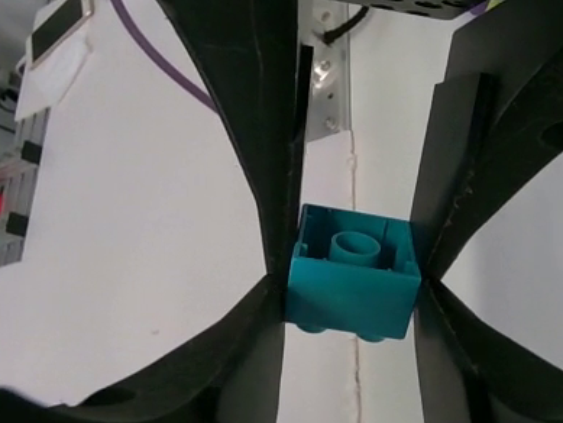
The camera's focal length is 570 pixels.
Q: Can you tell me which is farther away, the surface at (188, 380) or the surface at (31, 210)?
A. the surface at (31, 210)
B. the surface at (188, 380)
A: A
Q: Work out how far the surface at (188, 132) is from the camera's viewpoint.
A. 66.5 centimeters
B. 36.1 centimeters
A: A
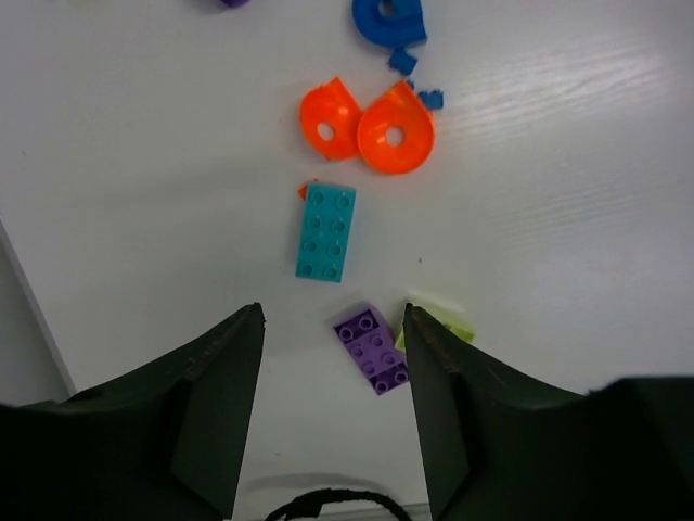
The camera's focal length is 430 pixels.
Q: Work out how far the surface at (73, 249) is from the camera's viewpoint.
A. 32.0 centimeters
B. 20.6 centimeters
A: A
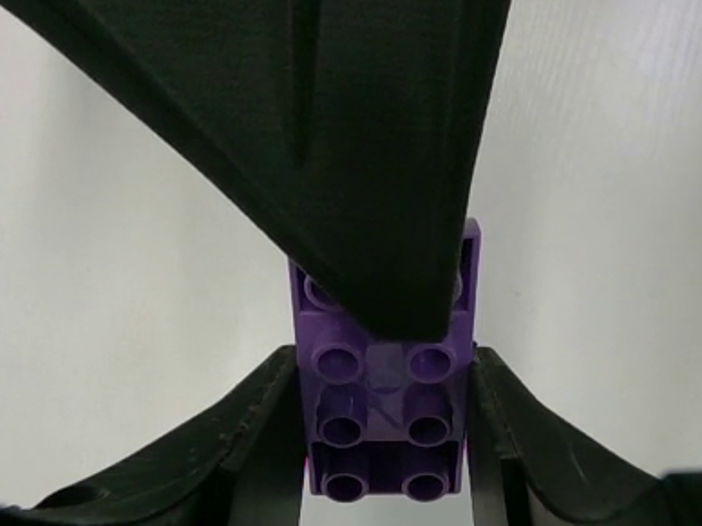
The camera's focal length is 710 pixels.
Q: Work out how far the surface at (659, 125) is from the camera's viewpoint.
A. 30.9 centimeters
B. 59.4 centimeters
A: A
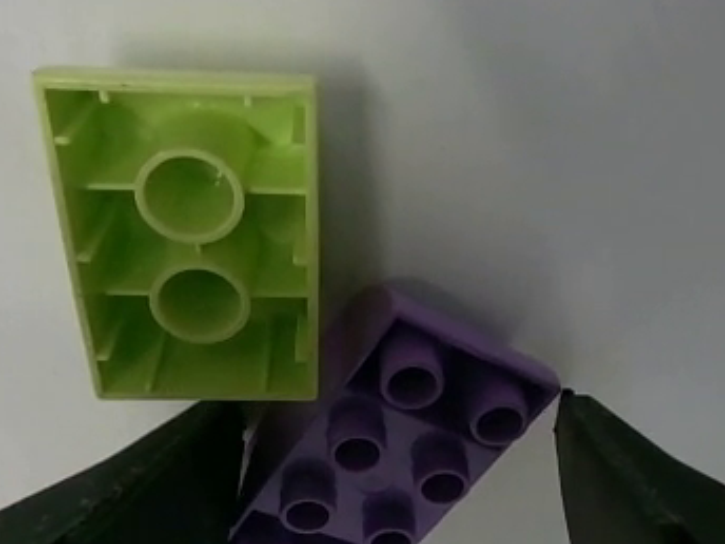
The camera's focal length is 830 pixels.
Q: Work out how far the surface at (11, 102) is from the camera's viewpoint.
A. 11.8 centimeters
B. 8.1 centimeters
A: A
